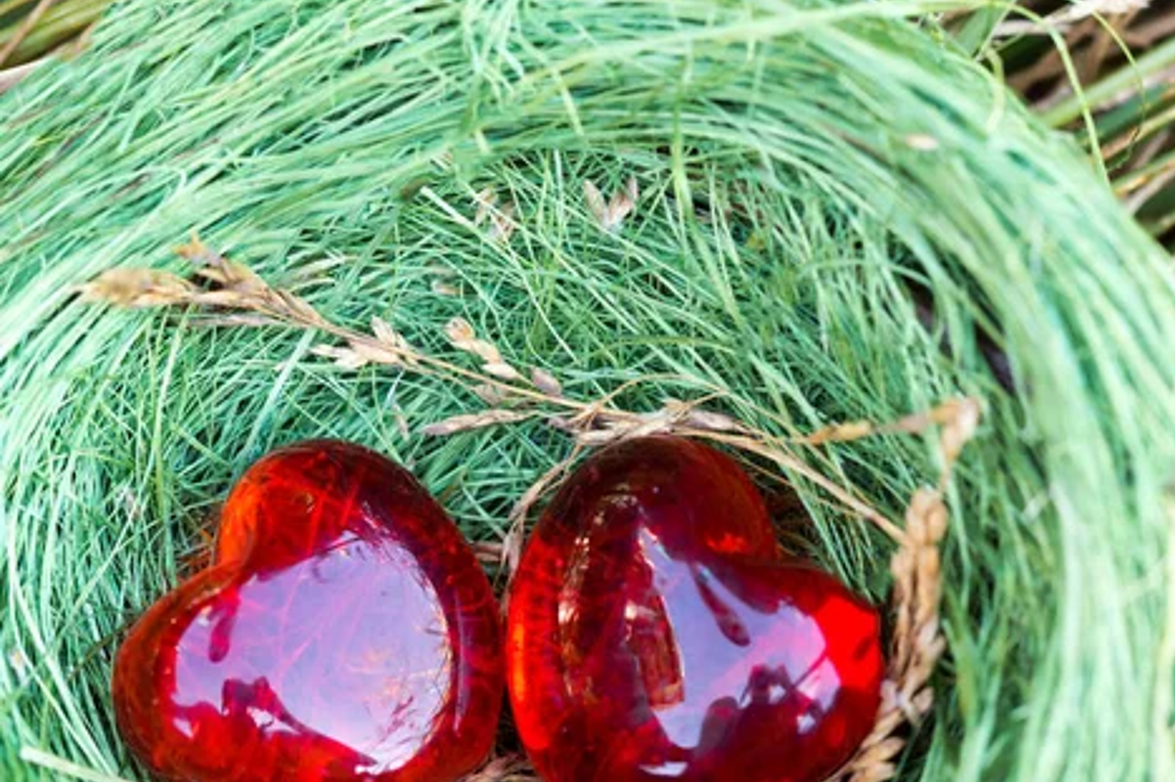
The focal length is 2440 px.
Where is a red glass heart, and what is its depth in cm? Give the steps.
Position in the image: (320, 644)
Edges: (159, 775), (456, 534)
Size in the image = √((456 - 159)² + (775 - 534)²) = 382 px
Real size ≈ 3.0 cm
Depth = focal length · real size / size in the image = 2440 · 3.0 / 382 = 19.2 cm
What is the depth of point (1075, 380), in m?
0.172
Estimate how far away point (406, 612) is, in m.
0.194
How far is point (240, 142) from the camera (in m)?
0.196
